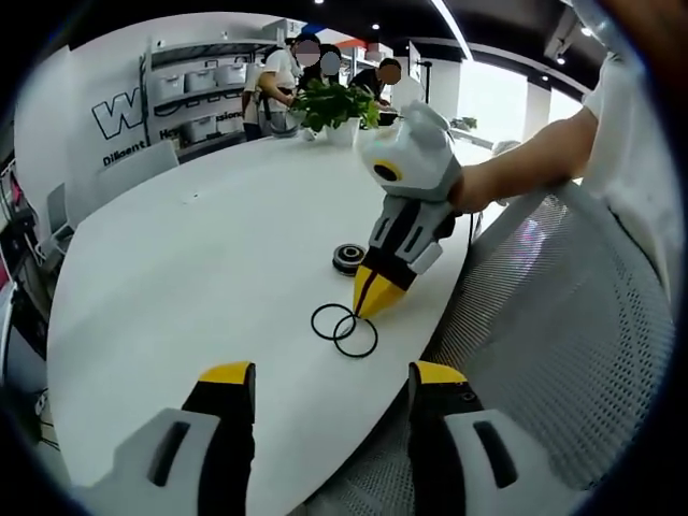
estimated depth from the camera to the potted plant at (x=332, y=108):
0.742 m
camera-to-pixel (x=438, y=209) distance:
0.181 m
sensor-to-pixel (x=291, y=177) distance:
0.541 m
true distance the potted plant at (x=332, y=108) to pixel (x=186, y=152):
1.735 m
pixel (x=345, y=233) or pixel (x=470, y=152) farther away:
pixel (x=470, y=152)
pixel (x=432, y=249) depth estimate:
0.180 m
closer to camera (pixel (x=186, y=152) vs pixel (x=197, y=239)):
pixel (x=197, y=239)
